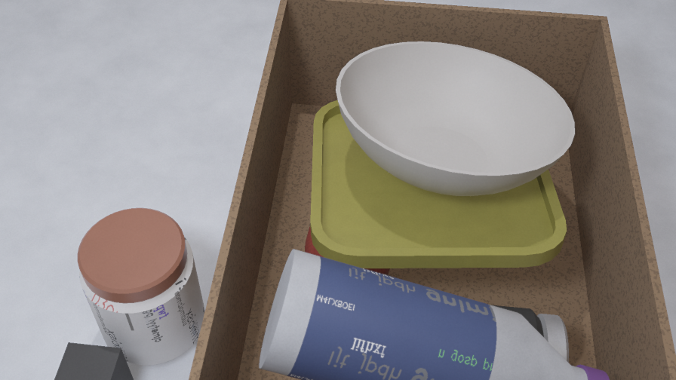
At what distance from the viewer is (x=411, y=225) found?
0.53 metres

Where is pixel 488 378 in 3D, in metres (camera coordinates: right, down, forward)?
(0.080, 0.100, 0.412)

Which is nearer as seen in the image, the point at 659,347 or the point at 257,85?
the point at 659,347

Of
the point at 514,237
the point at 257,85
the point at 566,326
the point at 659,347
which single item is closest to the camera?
the point at 659,347

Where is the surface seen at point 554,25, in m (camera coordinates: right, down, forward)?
(0.173, -0.132, 0.623)

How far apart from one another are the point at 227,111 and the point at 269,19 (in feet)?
0.46

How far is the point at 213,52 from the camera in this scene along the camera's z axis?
2.514 feet

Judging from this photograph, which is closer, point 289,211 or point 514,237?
point 514,237

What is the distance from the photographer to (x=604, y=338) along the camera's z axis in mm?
535

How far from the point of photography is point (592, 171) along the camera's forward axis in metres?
0.60

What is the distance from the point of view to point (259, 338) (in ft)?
1.83

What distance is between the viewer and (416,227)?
0.53 metres

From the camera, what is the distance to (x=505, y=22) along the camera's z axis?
62.5cm

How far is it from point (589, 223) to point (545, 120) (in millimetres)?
89

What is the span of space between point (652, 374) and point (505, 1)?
491 mm

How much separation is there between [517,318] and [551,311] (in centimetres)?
15.3

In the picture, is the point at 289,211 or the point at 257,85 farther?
the point at 257,85

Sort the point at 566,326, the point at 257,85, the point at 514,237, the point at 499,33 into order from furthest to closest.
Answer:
the point at 257,85
the point at 499,33
the point at 566,326
the point at 514,237

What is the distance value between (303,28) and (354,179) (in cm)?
15.5

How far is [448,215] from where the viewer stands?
0.54 meters

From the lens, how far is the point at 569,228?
627mm

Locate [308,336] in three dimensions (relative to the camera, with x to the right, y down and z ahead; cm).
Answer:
(-1.5, 7.5, 40.1)
